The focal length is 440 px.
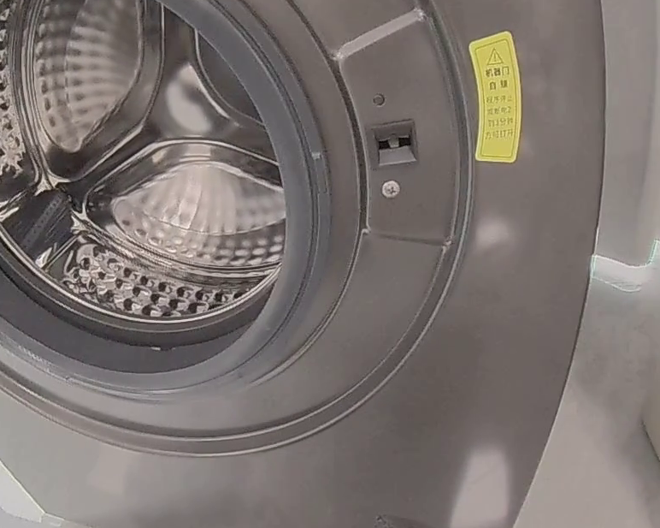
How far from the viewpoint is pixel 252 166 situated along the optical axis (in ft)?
1.687

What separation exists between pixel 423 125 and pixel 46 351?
325mm

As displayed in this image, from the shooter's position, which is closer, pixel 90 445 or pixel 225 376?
pixel 225 376

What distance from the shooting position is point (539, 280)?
9.41 inches

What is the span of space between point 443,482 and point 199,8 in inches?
13.76

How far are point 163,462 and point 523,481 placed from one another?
301 mm

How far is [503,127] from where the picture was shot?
0.659 feet

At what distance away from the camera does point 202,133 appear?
49.3cm

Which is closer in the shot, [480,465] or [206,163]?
[480,465]

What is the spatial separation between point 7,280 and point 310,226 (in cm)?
29.2

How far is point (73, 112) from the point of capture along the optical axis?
48.5cm

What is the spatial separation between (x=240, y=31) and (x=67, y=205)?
1.562 ft

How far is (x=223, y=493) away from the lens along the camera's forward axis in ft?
1.234

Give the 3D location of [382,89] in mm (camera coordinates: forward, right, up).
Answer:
(202, 26, 77)

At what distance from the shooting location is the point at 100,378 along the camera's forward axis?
31.8cm

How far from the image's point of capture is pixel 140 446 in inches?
13.70

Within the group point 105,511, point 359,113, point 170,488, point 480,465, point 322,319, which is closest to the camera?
point 359,113

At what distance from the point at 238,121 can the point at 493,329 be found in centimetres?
35.5

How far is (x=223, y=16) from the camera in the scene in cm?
18.2

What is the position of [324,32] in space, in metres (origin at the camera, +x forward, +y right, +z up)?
(0.191, 0.003, 0.102)

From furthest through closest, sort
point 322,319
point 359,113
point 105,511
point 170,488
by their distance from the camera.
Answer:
point 105,511, point 170,488, point 322,319, point 359,113

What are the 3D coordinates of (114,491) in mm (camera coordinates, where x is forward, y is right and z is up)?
(411, -220, -255)
